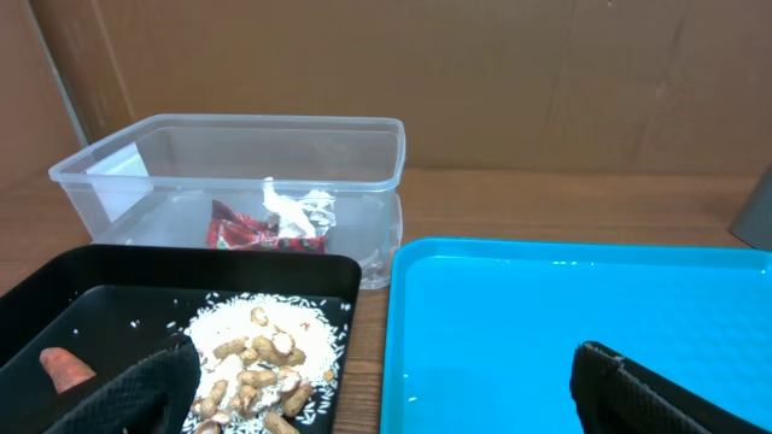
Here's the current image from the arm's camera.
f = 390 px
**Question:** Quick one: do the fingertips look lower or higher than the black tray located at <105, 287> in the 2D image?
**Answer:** lower

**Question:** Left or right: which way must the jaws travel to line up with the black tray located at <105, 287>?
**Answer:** left

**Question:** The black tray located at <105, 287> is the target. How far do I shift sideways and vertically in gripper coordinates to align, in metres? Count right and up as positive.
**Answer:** [-0.26, -0.14]

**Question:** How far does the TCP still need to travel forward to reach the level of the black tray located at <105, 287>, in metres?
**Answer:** 0.22

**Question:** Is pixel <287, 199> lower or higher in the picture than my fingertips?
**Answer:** higher

